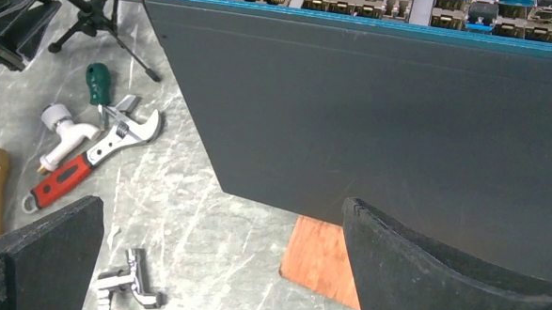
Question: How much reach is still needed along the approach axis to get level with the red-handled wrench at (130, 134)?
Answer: 0.300 meters.

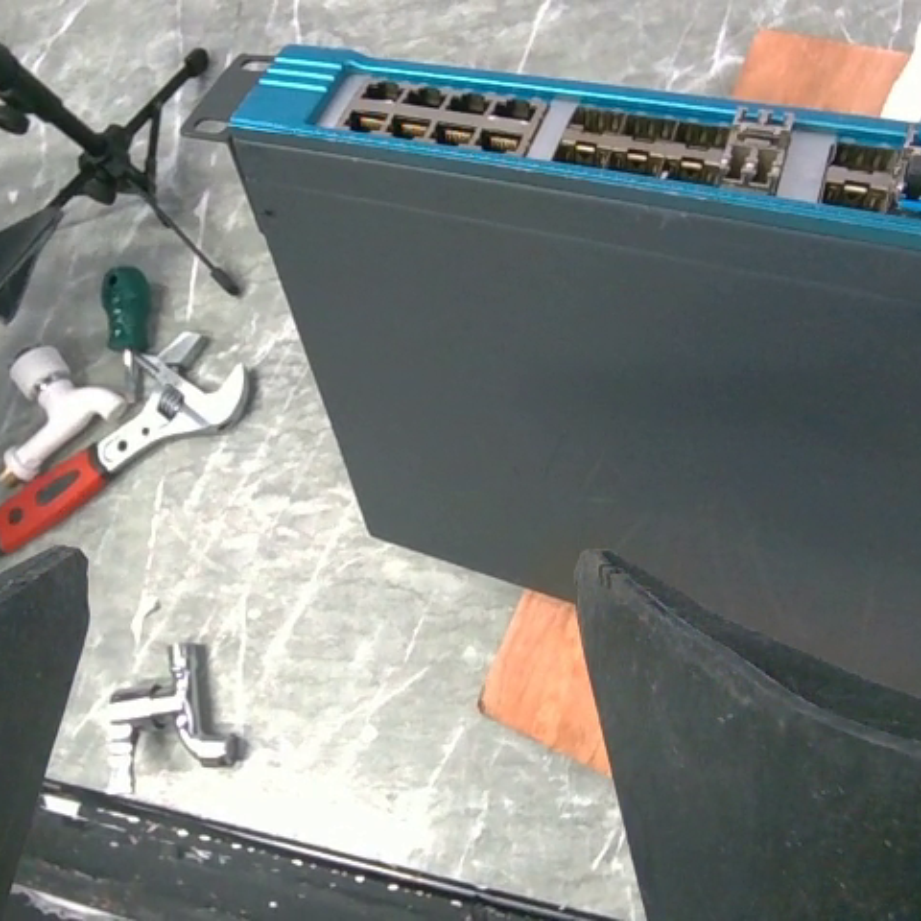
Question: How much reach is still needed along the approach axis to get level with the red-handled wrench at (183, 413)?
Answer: 0.309 meters.

